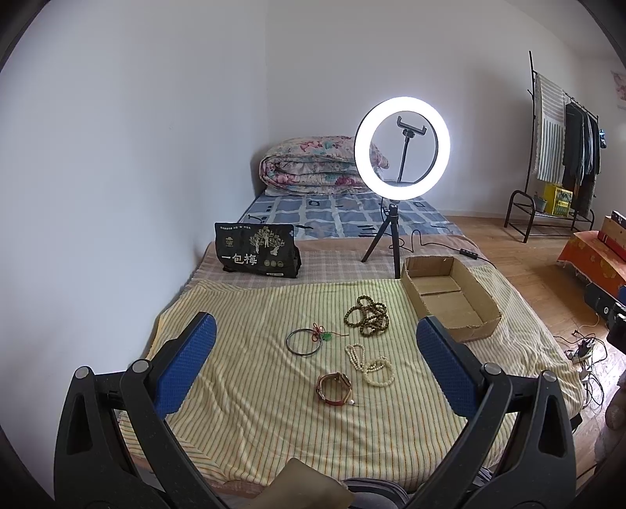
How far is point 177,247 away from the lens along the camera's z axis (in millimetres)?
595

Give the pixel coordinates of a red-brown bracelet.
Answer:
[333,388]

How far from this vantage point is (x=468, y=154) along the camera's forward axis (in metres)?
1.667

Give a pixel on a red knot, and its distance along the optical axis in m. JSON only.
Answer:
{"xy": [317, 331], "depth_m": 0.472}

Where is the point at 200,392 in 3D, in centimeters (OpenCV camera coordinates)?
(-19.9, 25.6, 33.4)

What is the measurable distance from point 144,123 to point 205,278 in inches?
17.93

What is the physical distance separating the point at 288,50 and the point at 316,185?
1.119 meters

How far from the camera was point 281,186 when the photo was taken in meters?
1.359

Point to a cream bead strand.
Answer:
[372, 365]

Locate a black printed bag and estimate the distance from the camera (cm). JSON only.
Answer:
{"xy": [256, 251], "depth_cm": 63.8}

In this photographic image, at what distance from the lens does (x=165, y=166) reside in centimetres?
51.4

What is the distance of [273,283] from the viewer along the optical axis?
62.8 centimetres

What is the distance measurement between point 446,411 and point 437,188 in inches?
76.18

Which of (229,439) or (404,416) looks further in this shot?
(404,416)

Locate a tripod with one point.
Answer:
(401, 157)

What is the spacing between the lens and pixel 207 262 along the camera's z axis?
0.722 m

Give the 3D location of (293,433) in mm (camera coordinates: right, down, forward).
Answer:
(-31, 283, 286)

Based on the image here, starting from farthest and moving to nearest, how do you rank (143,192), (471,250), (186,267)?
(471,250)
(186,267)
(143,192)

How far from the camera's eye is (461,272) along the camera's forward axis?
1.830ft

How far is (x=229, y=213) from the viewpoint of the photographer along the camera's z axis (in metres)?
0.999

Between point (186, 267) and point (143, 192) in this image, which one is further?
point (186, 267)

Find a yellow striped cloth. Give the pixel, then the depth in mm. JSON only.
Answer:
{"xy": [243, 372], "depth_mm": 385}

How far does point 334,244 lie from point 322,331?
1.263 feet
